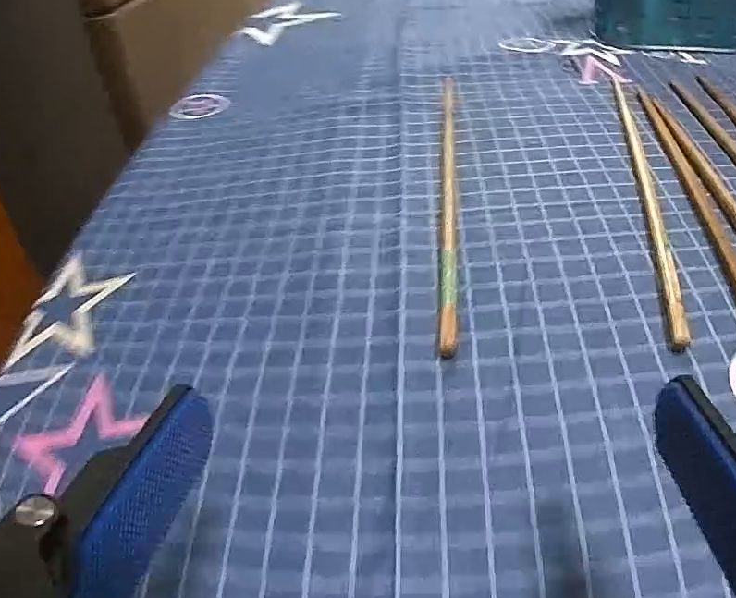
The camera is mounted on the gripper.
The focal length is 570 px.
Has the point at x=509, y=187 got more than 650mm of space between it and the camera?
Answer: No.
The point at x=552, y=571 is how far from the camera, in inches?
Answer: Roughly 5.4in.
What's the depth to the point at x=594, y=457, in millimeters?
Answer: The point at x=594, y=457 sits about 159mm away.
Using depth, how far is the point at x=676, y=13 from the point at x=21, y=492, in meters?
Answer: Close to 0.507m.
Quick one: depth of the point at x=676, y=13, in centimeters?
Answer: It's about 35.6cm away.
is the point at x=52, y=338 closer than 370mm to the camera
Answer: Yes.
